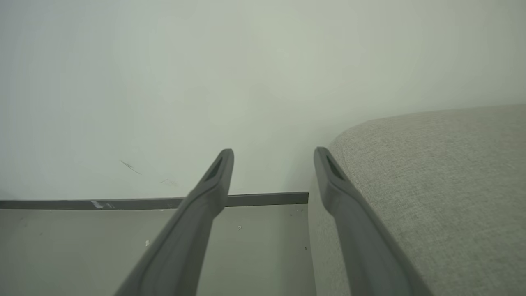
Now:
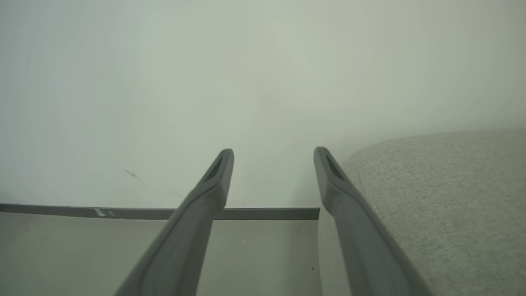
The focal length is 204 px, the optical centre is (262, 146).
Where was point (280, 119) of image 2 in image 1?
[271, 106]
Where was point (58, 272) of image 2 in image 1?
[59, 263]
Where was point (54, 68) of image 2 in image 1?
[46, 61]
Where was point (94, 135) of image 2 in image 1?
[89, 127]
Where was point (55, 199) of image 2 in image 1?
[52, 193]
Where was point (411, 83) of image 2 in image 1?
[395, 68]
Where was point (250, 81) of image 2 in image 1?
[241, 69]
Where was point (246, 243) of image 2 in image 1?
[242, 228]
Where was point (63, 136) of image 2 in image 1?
[58, 129]
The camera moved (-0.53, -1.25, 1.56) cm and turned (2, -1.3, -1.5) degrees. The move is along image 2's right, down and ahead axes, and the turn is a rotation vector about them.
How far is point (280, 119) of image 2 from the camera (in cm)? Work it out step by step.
Match in image 1: (271, 106)
Lens distortion: small
With the camera's turn undone = (271, 106) rotated by (-2, 1.3, 1.5) degrees = (277, 114)
Parallax in y = 114 - 119 = -5 px, too small to triangulate
Depth: about 38.0 cm
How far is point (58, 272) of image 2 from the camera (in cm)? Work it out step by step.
Match in image 1: (59, 263)
Lens distortion: too large to triangulate
Depth: about 49.4 cm
